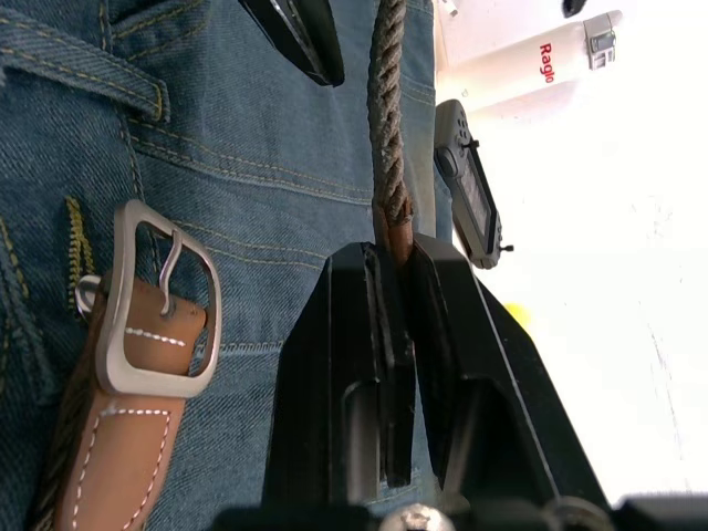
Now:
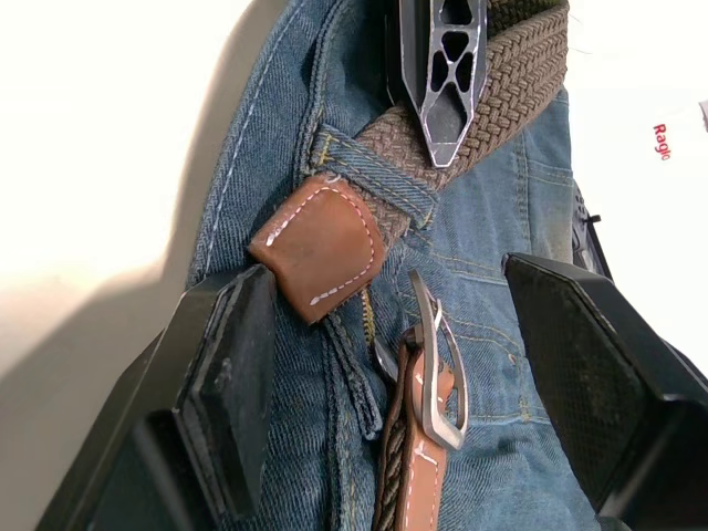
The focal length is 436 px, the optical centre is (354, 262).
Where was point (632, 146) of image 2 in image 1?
[520, 67]
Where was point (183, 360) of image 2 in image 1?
on the gripper
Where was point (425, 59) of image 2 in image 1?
out of view
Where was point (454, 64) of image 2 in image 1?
out of view
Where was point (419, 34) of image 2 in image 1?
out of view
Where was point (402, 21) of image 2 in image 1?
out of view
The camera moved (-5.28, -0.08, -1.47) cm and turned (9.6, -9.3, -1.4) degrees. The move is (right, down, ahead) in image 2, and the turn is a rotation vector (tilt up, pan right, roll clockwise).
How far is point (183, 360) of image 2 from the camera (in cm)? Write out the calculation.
Match in image 1: it moves with the camera, so can't triangulate
Estimated depth ≈ 6.1 cm
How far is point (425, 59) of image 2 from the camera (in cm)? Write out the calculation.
Match in image 1: out of view, so can't triangulate
Estimated depth ≈ 12.0 cm
